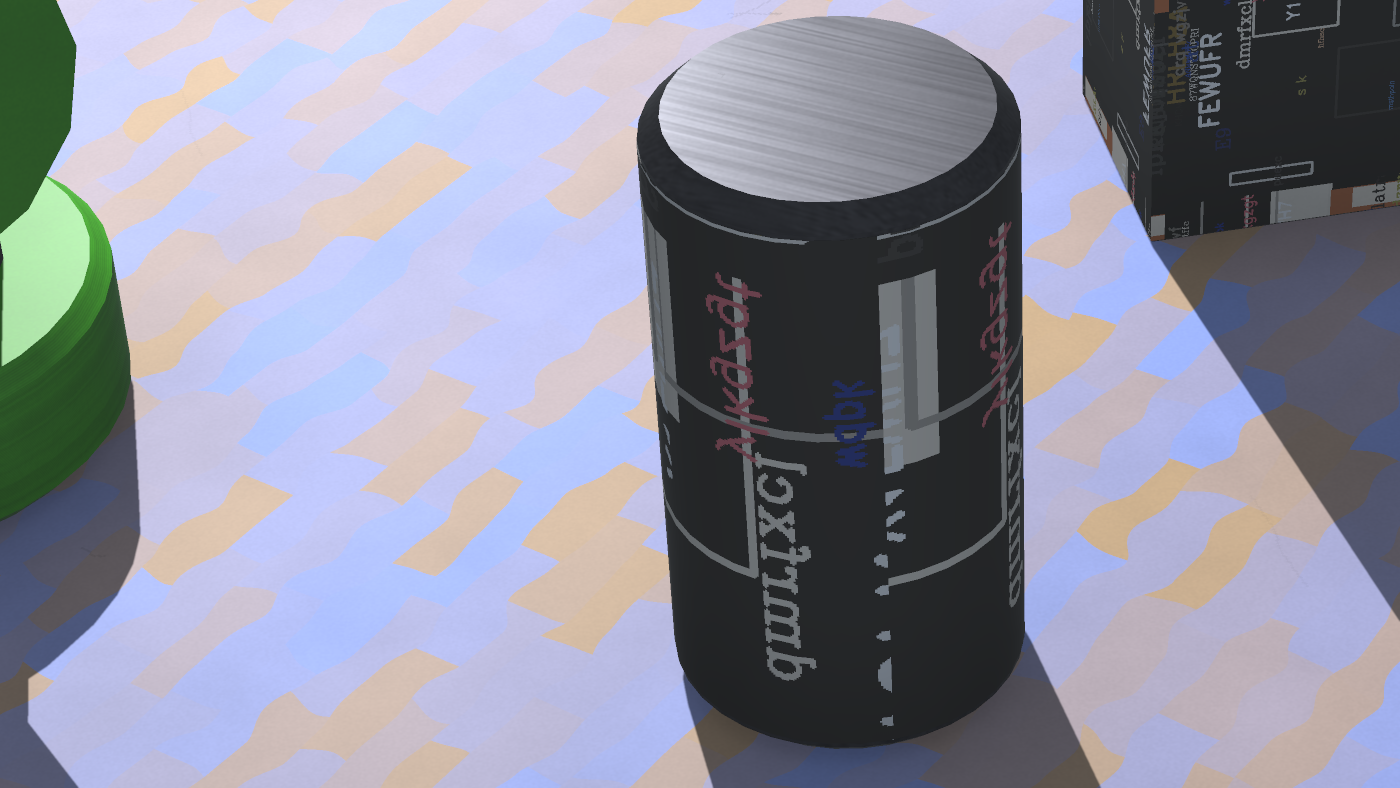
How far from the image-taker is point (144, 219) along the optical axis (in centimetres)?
88.4

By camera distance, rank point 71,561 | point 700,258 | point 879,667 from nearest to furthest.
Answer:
point 700,258, point 879,667, point 71,561

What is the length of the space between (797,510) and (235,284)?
208 mm

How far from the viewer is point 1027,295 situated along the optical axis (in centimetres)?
84.3

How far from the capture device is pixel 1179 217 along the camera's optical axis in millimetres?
852

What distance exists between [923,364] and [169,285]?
240 mm

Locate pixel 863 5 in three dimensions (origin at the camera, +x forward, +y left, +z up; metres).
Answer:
(0.939, -0.038, 0.091)

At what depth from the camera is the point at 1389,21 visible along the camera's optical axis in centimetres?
83.1

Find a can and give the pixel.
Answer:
[839, 376]

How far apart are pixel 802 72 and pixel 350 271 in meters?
0.198

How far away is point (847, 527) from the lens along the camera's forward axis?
27.42 inches

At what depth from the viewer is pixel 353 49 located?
3.069ft

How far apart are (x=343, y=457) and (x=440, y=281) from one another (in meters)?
0.062

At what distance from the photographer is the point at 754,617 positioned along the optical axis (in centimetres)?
71.5

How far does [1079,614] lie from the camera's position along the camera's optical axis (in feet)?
2.494

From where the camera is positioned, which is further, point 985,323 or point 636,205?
point 636,205

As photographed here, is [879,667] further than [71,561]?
No

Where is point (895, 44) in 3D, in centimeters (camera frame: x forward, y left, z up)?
(69.7, -3.4, 6.1)
